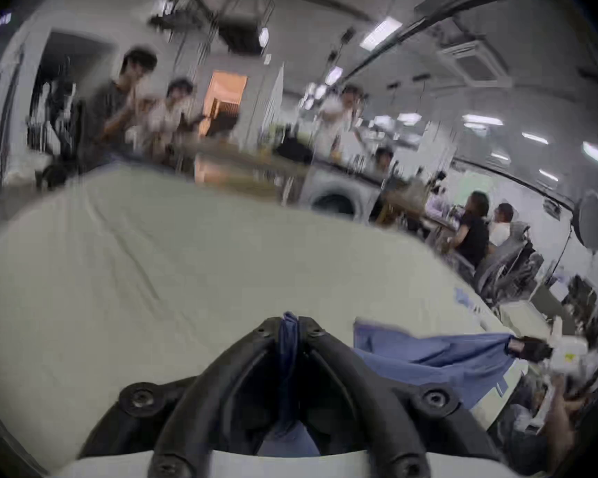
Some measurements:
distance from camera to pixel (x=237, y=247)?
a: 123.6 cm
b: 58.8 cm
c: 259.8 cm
b

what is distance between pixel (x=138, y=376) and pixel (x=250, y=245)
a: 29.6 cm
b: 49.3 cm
b

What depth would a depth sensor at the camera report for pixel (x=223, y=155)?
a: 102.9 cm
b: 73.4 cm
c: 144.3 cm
a

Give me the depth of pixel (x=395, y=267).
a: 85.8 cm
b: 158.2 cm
a

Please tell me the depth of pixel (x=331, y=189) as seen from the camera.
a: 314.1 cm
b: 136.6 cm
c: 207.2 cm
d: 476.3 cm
b

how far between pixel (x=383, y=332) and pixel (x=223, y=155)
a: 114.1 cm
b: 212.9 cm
a

